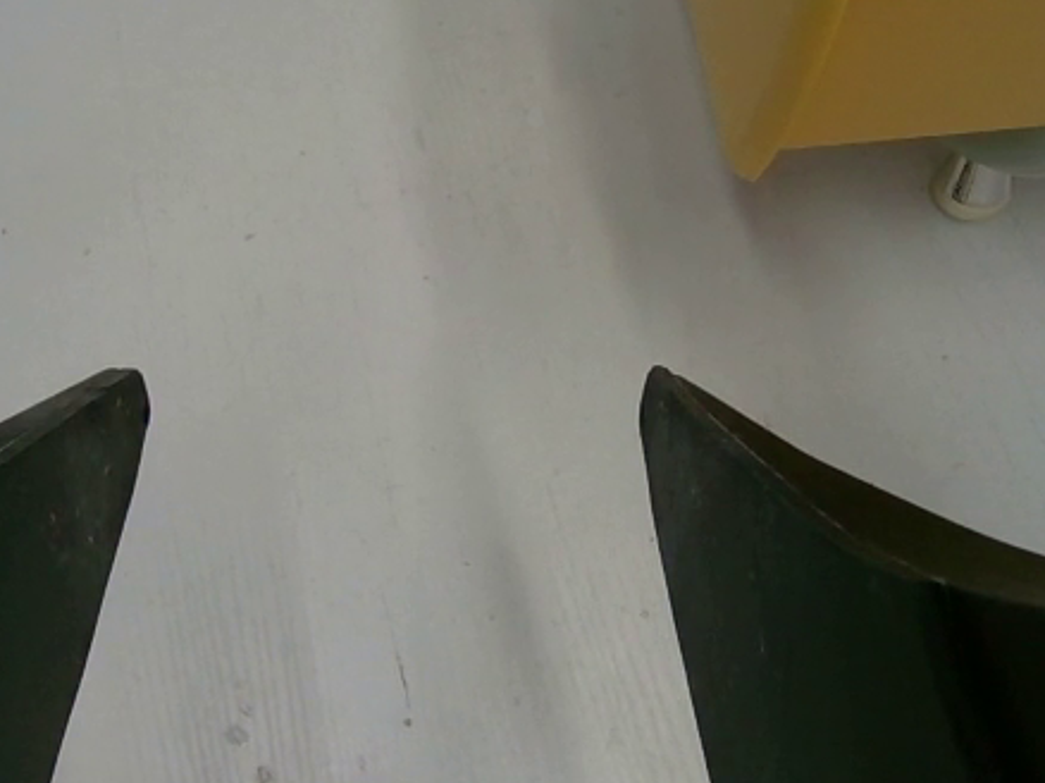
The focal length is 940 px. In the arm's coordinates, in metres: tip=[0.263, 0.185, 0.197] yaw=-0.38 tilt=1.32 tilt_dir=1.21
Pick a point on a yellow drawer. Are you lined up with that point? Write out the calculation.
Yellow drawer: at (819, 53)
Where the gripper would land, going straight down: (439, 568)
Offset right in the picture ≈ 0.088 m
Offset up in the picture ≈ 0.085 m
Picture right, in the arm's axes = (cos(yaw), sin(yaw)) = (cos(-0.38), sin(-0.38)) = (0.929, -0.371)
Picture up, in the arm's axes = (-sin(yaw), cos(yaw)) = (0.371, 0.929)
Move = offset right × picture right + offset up × picture up = 0.088 × (0.929, -0.371) + 0.085 × (0.371, 0.929) = (0.113, 0.046) m
Goal = tip + move = (0.263, 0.185) + (0.113, 0.046) = (0.376, 0.231) m
Distance to move = √(0.113² + 0.046²) = 0.122 m
Lined up (within 0.02 m)? 0.122 ≥ 0.02, so no
